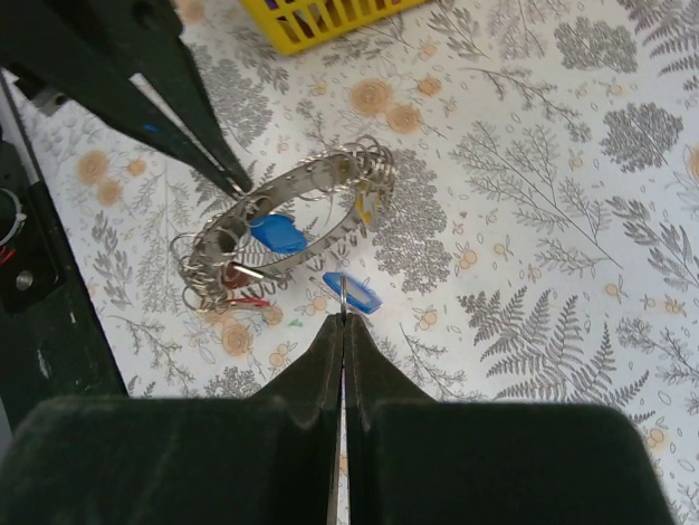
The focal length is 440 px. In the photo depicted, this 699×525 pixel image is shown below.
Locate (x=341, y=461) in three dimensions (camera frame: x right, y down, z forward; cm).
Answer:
(-0.1, 3.4, 7.4)

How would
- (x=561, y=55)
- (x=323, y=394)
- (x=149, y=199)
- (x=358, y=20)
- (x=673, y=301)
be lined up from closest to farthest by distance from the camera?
(x=323, y=394) < (x=673, y=301) < (x=561, y=55) < (x=358, y=20) < (x=149, y=199)

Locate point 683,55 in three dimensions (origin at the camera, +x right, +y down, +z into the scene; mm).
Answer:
(277, -171, 362)

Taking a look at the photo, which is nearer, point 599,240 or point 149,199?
point 599,240

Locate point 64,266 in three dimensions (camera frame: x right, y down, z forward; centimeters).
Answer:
(-29.5, 0.4, 44.8)

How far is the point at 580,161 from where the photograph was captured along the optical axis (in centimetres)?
36.0

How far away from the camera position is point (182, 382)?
15.37 inches

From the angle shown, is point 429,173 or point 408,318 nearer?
point 408,318

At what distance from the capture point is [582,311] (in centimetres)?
33.4

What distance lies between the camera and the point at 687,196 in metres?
0.337

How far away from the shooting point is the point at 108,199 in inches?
17.80

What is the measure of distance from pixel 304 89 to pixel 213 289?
259 mm

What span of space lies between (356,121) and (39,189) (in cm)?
35.4

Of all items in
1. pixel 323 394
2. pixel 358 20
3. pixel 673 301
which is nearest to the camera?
pixel 323 394

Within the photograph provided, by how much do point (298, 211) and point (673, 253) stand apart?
305 mm

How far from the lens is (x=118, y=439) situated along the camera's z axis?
0.032m

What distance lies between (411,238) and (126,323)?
28.0 cm

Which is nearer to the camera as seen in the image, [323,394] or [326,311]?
[323,394]

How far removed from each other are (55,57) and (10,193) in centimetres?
40.7

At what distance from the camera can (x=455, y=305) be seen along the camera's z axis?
1.167 feet

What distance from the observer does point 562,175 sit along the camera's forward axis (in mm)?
361

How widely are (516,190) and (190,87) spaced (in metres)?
0.279

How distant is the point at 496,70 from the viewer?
1.291ft
